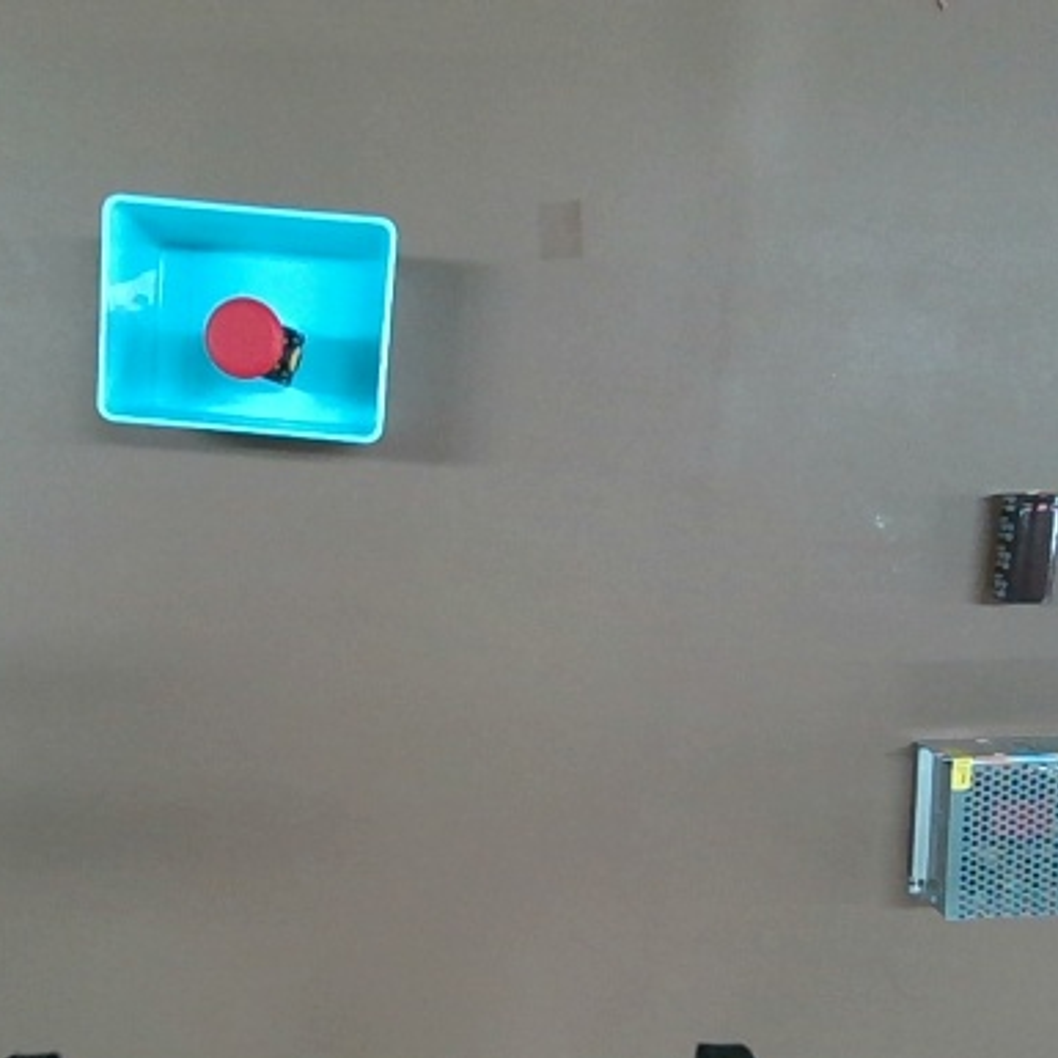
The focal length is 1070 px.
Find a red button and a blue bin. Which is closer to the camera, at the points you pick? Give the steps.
Red button: at (245, 336), depth ≈ 52.1 cm
Blue bin: at (179, 259), depth ≈ 58.9 cm
Compare the depths: 52.1 < 58.9
Answer: red button
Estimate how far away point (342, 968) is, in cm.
67.3
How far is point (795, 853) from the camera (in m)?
0.656
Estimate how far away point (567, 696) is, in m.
0.637
